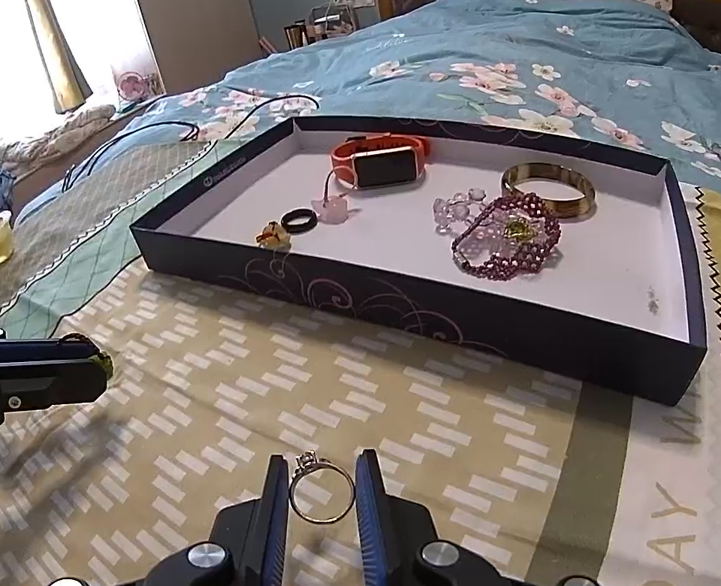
(1) Which one is closer to the lens, the surface at x=592, y=86 or the surface at x=327, y=534, in this image? Reply in plain English.
Solution: The surface at x=327, y=534, it seems.
(2) Give the depth of the surface at x=314, y=16 relative to the camera. Measure in cm. Reply in plain English.
Solution: The depth is 241.4 centimetres.
(3) how much further is the surface at x=59, y=49 than the surface at x=369, y=258 from the cam
Measure in cm. Reply in plain English.
Solution: About 160.5 centimetres further away.
(4) Does the camera see the surface at x=329, y=132 at a greater distance than the surface at x=93, y=493? (Y/N)
Solution: Y.
(5) What's the spatial distance between the surface at x=592, y=86 and the surface at x=327, y=534 (cm)? Reply in plain English.
Solution: approx 96.6 centimetres
